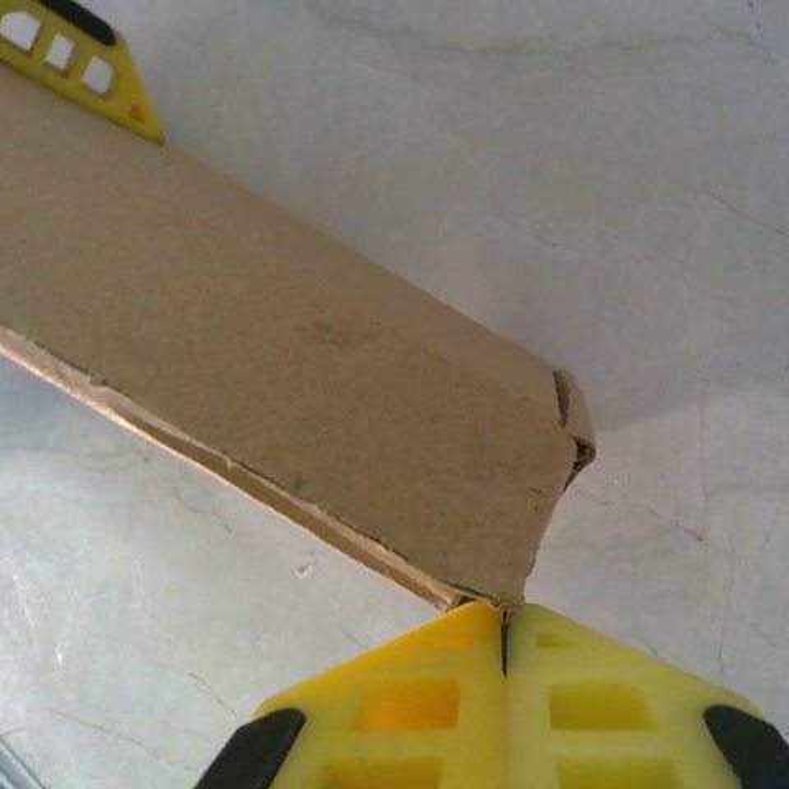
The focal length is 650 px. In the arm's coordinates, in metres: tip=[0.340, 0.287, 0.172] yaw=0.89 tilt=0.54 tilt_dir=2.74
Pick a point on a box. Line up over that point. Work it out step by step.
Box: pixel (326, 436)
Where the gripper would land: (565, 510)
Gap right in the picture ≈ -0.023 m
Gap up in the picture ≈ 0.030 m
Picture right, in the arm's axes = (cos(yaw), sin(yaw)) = (cos(0.89), sin(0.89)) = (0.629, 0.777)
Picture up, in the arm's axes = (-sin(yaw), cos(yaw)) = (-0.777, 0.629)
Move = gap right × picture right + gap up × picture up = -0.023 × (0.629, 0.777) + 0.030 × (-0.777, 0.629) = (-0.038, 0.001) m
Goal = tip + move = (0.340, 0.287) + (-0.038, 0.001) = (0.302, 0.288) m
Distance to move = √((-0.038)² + 0.001²) = 0.038 m
Lined up to begin with (within 0.02 m)? 0.038 ≥ 0.02, so no
